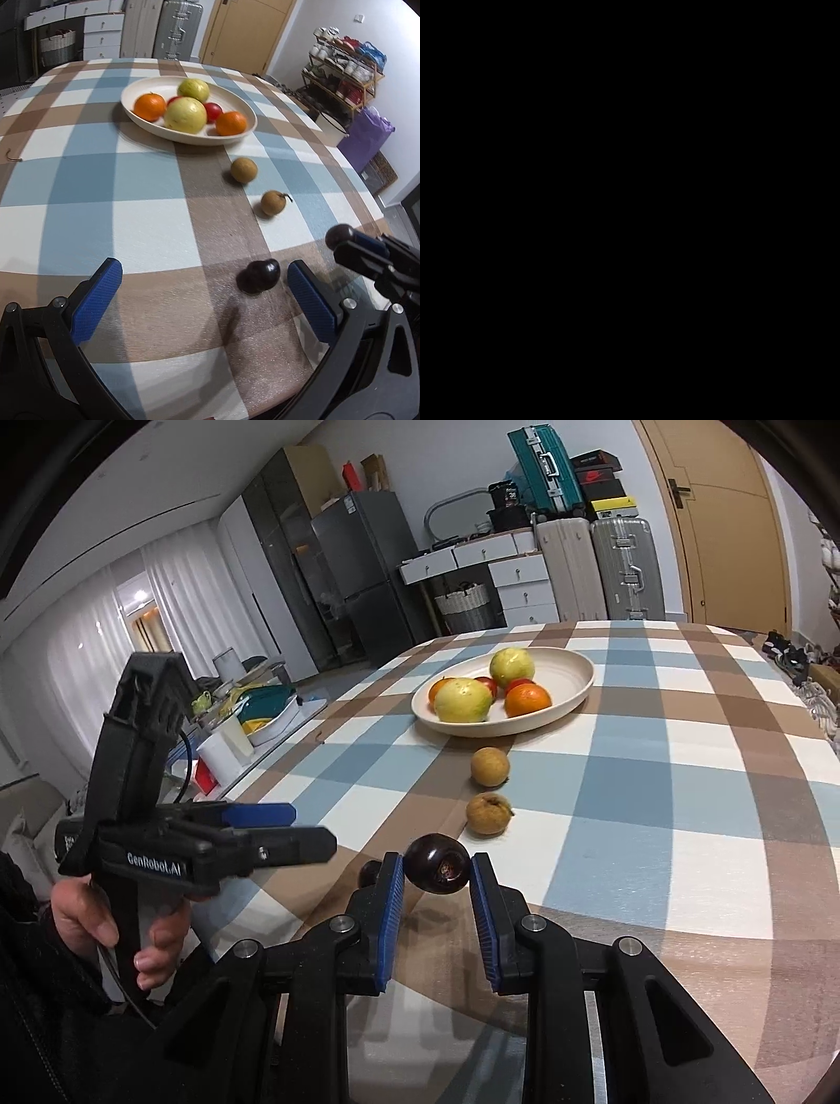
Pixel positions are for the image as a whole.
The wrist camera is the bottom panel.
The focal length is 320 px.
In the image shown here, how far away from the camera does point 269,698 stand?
85.9cm

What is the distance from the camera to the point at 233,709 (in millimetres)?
867

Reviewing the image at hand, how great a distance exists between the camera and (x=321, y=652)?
2.87m

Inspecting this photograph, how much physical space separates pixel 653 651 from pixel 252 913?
530 millimetres

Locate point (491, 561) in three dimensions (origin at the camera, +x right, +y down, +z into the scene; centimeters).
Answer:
(33.3, -132.8, 157.9)

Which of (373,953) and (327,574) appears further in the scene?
(327,574)

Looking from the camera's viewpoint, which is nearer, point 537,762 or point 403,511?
point 537,762

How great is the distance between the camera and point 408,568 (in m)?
1.79

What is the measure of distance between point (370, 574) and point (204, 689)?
1402mm

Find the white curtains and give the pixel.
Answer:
(106,630)

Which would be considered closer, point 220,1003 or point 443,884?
point 220,1003

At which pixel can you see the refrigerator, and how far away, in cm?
(368,579), 195.7 cm

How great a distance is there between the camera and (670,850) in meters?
0.14

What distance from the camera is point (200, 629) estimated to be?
2.45 meters

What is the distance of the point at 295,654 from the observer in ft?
9.85

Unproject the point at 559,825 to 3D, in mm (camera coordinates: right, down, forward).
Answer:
(75, 25, 184)

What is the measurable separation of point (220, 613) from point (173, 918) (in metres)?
3.84

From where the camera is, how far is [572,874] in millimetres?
156

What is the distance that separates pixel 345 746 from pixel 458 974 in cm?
30.4
